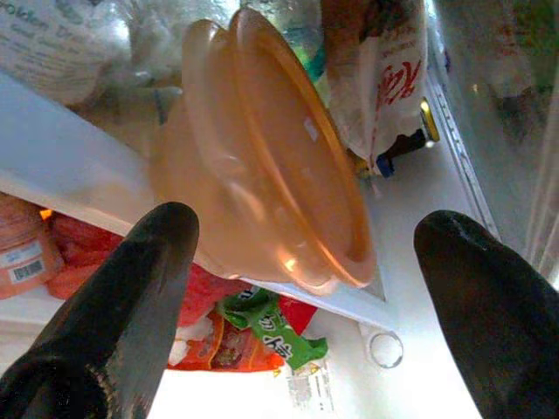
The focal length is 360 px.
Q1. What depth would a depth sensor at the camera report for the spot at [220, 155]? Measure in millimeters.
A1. 119

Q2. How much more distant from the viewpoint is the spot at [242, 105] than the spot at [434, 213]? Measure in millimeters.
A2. 26

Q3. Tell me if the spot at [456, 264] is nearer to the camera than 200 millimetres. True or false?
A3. true

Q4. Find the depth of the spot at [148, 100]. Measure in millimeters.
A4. 285

